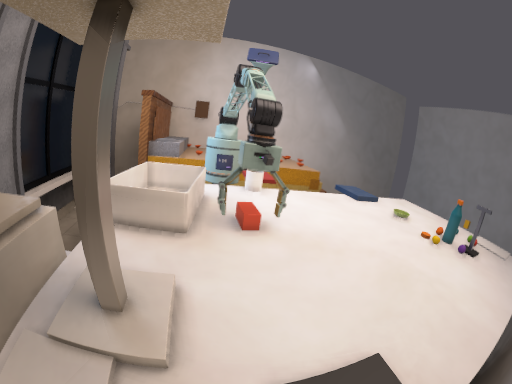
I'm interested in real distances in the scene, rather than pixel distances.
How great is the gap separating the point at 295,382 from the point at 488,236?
203.77 inches

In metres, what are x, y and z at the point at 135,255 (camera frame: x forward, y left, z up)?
(0.467, 0.299, -0.158)

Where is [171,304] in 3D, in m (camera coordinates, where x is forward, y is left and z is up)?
(0.324, 0.147, -0.196)

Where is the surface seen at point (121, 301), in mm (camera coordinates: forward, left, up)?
(269, 215, -175)

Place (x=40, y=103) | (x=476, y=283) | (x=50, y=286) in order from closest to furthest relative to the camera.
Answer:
(x=50, y=286) < (x=476, y=283) < (x=40, y=103)

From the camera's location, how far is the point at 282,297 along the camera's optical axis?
0.418 metres

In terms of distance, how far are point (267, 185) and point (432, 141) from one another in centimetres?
468.0

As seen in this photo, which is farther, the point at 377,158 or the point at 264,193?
the point at 377,158

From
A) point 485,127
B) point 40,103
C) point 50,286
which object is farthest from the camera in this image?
point 485,127

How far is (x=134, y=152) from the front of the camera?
10.714 ft

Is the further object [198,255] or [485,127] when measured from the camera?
[485,127]

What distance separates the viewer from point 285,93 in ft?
11.592

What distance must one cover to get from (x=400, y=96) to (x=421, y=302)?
5.399m

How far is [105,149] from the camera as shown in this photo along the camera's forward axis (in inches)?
8.68

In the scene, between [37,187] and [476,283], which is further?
[37,187]

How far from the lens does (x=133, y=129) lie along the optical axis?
10.332 ft

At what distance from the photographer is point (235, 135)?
160.0cm

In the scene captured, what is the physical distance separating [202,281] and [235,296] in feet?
0.267

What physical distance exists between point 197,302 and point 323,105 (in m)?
4.085

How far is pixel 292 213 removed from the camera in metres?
0.926

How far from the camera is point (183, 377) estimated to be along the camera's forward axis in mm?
212

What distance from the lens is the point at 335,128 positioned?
393.0 cm

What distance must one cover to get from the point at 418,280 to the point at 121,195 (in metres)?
0.929
